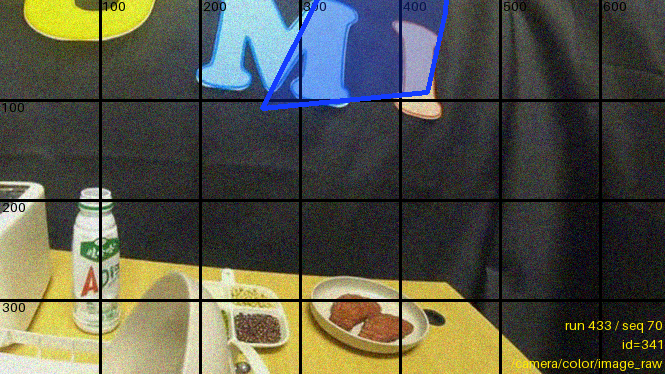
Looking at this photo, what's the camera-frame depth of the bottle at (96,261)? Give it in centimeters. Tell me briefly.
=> Estimated at 31.6 centimetres.
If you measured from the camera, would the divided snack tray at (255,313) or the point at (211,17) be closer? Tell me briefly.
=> Looks like the divided snack tray at (255,313).
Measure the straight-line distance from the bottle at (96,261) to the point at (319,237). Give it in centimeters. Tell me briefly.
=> ~59.3 centimetres
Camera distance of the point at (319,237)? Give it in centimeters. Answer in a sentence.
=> It's 87.1 centimetres away.
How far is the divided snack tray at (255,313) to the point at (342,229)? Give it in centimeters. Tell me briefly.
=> ~43.6 centimetres
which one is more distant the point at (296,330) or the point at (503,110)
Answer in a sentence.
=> I think the point at (503,110).
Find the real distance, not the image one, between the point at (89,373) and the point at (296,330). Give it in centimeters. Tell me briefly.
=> ~29.1 centimetres
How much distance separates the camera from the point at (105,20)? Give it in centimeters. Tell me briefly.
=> Close to 59.6 centimetres.
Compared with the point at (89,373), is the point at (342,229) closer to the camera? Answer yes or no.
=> no
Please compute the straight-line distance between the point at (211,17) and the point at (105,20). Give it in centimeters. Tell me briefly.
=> Just about 21.7 centimetres.
